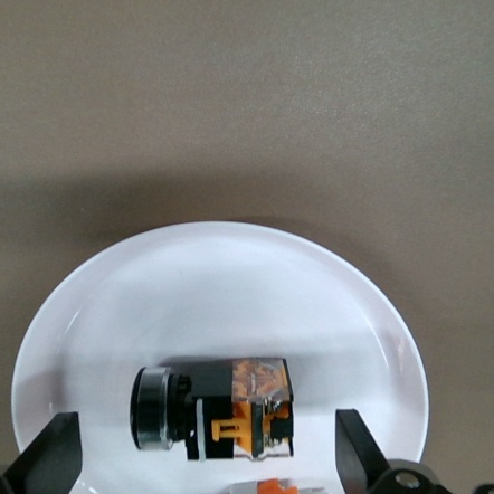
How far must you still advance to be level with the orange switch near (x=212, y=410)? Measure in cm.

0.9

